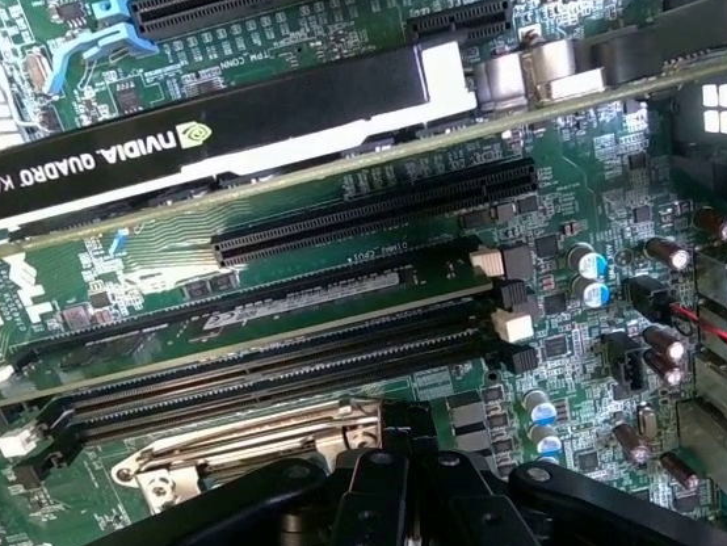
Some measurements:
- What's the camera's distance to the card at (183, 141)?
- 7 centimeters
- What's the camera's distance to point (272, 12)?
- 13 centimeters
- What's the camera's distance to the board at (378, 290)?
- 13 centimeters
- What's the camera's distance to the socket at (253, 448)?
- 17 centimeters
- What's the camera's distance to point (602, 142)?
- 14 centimeters
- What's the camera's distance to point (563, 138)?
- 14 centimeters
